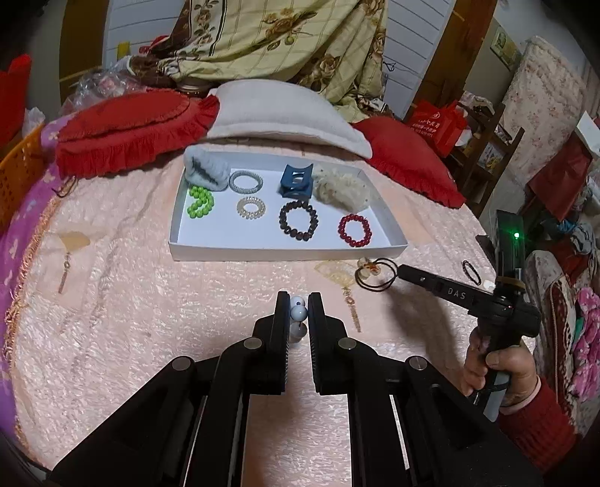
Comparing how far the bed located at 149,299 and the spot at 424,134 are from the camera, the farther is the spot at 424,134.
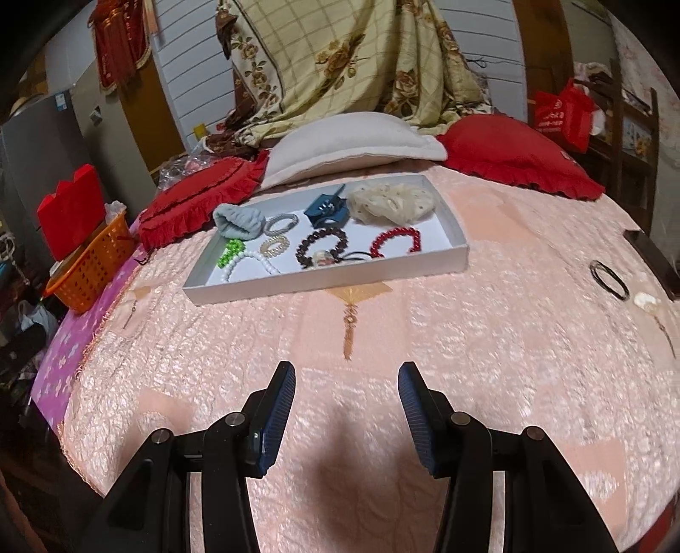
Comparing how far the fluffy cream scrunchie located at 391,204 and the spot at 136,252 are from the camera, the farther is the spot at 136,252.
